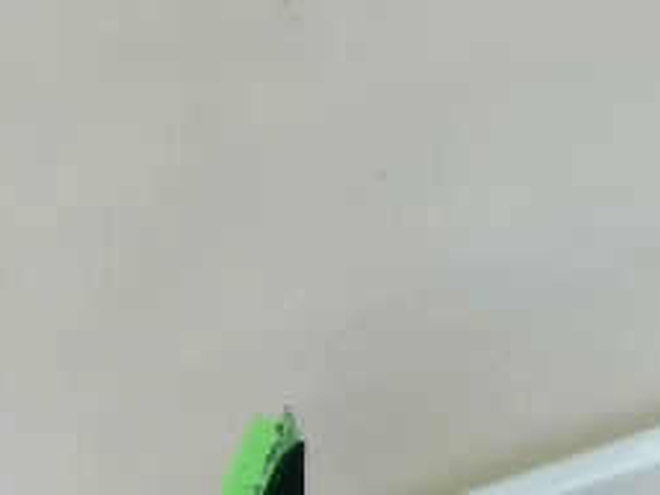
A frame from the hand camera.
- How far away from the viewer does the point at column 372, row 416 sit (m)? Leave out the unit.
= 0.381
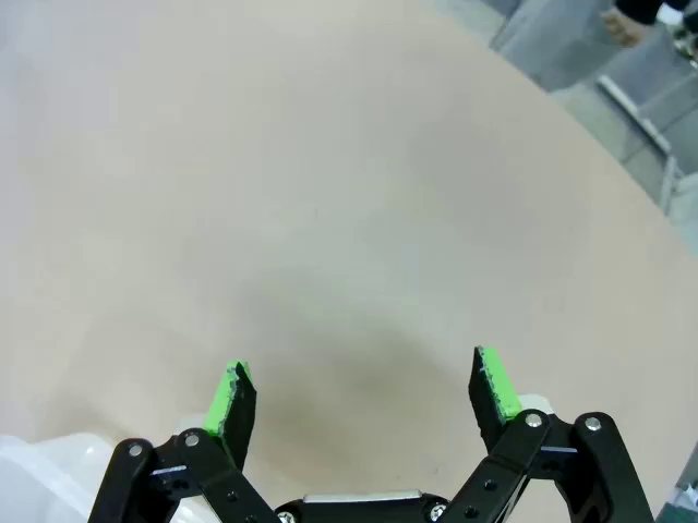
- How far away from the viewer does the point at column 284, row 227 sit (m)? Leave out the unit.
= 0.244
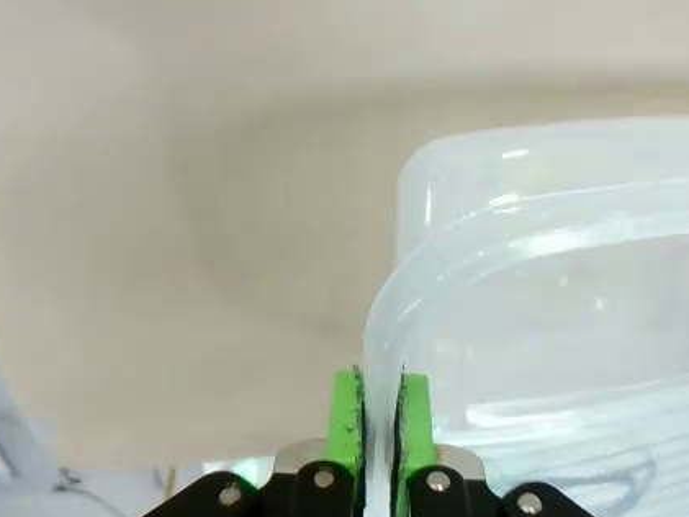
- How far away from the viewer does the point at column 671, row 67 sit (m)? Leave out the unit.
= 0.245
